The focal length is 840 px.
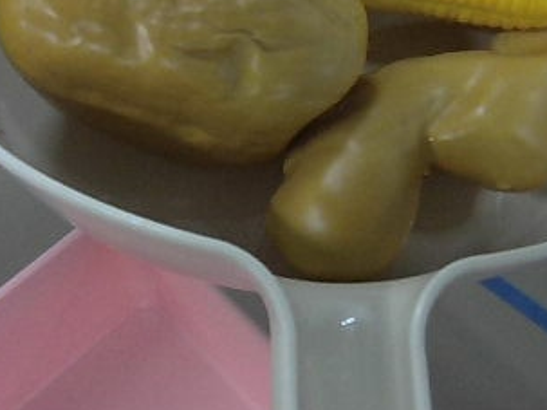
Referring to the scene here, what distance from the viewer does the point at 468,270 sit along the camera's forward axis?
6.29 inches

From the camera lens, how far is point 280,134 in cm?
18.9

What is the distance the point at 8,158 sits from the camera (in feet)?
0.534

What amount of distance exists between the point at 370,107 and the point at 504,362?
24.9cm

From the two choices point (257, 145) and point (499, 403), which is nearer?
point (257, 145)

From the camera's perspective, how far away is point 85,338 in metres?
0.395

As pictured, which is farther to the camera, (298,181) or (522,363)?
(522,363)

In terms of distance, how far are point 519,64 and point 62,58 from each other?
10.7 cm

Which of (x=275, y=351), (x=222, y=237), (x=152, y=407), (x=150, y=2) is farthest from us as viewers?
(x=152, y=407)

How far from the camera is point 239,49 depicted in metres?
0.178

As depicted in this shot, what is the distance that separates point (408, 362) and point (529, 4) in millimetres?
112

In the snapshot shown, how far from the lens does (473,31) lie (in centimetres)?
22.6

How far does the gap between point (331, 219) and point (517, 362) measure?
25.5cm

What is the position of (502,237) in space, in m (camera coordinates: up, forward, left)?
(-0.008, 0.216, -0.059)

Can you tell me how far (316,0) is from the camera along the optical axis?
0.611 feet

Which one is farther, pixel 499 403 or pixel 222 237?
pixel 499 403

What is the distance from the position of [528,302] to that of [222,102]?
284 mm

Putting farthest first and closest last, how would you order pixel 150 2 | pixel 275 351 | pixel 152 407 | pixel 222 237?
1. pixel 152 407
2. pixel 222 237
3. pixel 150 2
4. pixel 275 351

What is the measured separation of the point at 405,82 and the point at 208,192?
2.15 inches

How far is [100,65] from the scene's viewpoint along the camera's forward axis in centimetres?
17.6

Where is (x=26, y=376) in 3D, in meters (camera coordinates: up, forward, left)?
(-0.077, 0.379, 0.111)

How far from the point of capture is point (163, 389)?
397mm

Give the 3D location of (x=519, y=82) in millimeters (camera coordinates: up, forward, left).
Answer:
(29, 198, -58)
